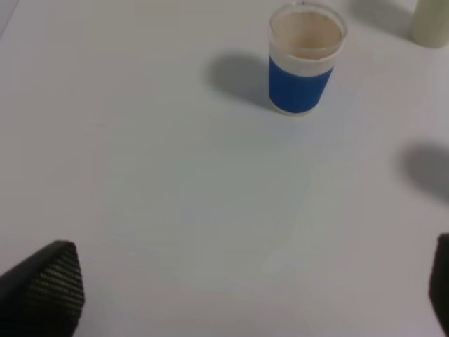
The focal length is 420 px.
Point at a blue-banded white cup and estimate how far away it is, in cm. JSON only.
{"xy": [307, 31], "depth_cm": 37.6}
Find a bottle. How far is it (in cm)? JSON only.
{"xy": [431, 19], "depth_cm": 44.9}
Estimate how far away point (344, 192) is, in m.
0.375
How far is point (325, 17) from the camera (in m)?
0.366
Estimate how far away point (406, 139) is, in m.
0.412
